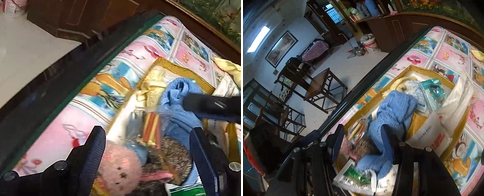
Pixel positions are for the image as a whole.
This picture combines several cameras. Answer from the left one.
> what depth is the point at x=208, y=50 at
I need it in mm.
It's about 664 mm away.
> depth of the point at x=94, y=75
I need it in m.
It's about 0.289 m away.
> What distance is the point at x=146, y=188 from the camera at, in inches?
Maybe 6.6 in.
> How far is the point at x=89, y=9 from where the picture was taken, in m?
Maybe 1.419 m.
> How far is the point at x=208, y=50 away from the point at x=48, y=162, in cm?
Somewhere around 70.4 cm.
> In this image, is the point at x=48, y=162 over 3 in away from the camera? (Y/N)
Y.
